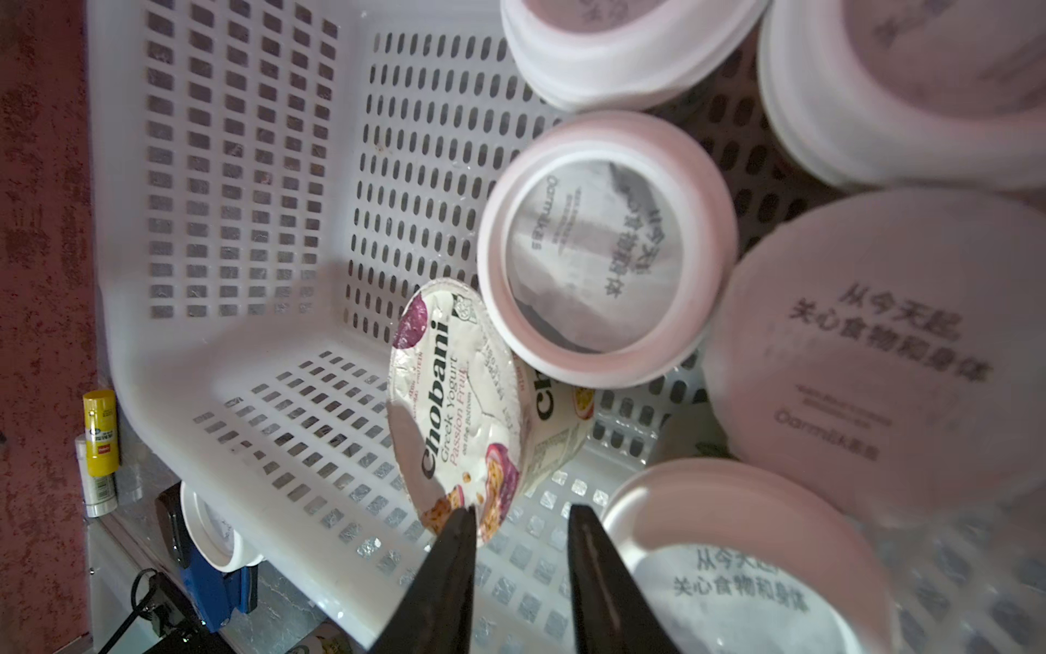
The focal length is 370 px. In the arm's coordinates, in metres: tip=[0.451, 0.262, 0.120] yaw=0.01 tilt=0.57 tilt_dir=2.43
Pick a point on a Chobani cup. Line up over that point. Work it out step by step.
Chobani cup: at (488, 425)
Going straight down, the gripper lands at: (581, 442)
Offset right in the image ≈ -0.023 m
Offset up in the image ≈ 0.013 m
Image right, in the arm's axes = (cos(yaw), sin(yaw)) = (cos(0.01), sin(0.01)) = (1.000, 0.010)
Image up, in the arm's axes = (-sin(yaw), cos(yaw)) = (-0.010, 1.000)
Move = offset right × image right + offset up × image up = -0.023 × (1.000, 0.010) + 0.013 × (-0.010, 1.000) = (-0.023, 0.013) m
New position = tip + move = (0.451, 0.262) + (-0.023, 0.013) = (0.428, 0.275) m
Distance to move = √((-0.023)² + 0.013²) = 0.026 m
Lined up before moving (within 0.02 m)? 0.026 ≥ 0.02, so no
